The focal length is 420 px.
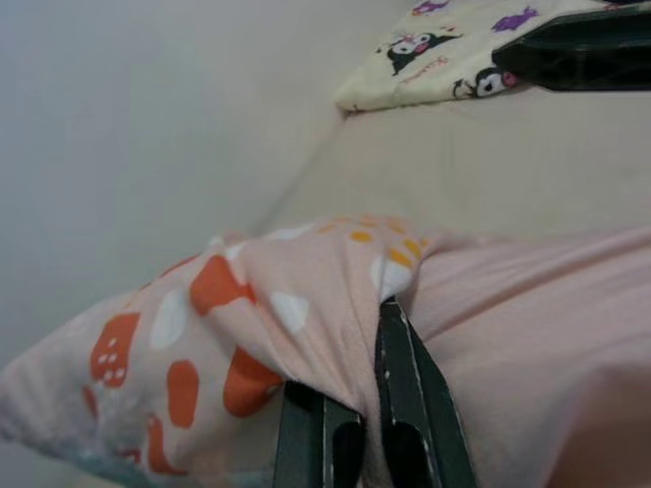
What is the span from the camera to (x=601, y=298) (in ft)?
0.331

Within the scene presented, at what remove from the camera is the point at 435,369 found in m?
0.077

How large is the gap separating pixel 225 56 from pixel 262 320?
99.7 centimetres

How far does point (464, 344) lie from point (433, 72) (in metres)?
1.093

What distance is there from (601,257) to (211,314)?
10.4 centimetres

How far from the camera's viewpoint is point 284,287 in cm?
9.3

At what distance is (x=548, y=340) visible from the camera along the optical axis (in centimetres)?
9.4

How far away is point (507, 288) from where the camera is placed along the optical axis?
0.361 feet

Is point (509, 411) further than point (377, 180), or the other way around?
point (377, 180)

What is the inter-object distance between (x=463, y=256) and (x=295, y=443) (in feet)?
0.262

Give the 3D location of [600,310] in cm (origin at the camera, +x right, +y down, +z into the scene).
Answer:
(6.5, 1.6, 9.8)

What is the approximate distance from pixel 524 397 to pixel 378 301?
0.035 m

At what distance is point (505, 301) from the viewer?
11.0cm

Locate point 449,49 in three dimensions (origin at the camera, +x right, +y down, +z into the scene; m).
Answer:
(0.331, -0.529, 1.125)

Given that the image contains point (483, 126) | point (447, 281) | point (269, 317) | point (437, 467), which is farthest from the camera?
point (483, 126)

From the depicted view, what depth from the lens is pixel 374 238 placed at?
11.0cm

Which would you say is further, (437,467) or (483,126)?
(483,126)

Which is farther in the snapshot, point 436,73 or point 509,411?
point 436,73

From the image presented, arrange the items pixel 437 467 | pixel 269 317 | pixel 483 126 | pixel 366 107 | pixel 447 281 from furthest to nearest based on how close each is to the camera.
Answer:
pixel 366 107 → pixel 483 126 → pixel 447 281 → pixel 269 317 → pixel 437 467

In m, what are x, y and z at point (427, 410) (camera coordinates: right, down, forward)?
(0.017, 0.028, 0.070)

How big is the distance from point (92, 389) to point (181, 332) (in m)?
0.064

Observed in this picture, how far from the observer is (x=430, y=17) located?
1.321 meters

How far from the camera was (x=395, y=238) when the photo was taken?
116 mm
